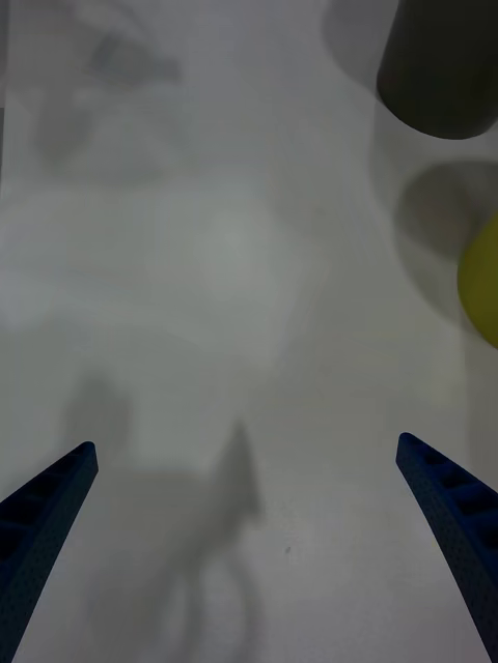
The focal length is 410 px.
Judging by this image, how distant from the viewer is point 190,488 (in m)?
0.298

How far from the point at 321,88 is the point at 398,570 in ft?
1.620

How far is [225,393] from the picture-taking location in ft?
1.076

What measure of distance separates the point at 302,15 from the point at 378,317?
42.4 centimetres

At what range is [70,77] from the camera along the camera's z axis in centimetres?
42.6

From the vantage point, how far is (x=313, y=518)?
30.3cm

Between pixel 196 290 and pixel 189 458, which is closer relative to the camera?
pixel 189 458

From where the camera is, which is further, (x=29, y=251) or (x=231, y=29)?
(x=231, y=29)

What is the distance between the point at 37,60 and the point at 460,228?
0.479 metres

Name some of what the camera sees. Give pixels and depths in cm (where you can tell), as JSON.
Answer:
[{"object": "gray bin", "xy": [442, 73], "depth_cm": 39.6}, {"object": "green bin", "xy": [483, 281]}]

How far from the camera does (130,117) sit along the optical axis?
418 mm

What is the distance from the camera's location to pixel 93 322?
33.3 cm

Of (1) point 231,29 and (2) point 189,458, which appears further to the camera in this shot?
(1) point 231,29

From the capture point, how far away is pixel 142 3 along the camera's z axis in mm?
486

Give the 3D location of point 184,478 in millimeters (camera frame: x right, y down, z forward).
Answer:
(-45, 106, 300)

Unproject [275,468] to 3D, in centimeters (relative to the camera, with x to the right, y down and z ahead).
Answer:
(2.4, 10.3, 31.2)

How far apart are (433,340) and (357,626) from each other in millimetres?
236

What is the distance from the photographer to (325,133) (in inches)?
17.54
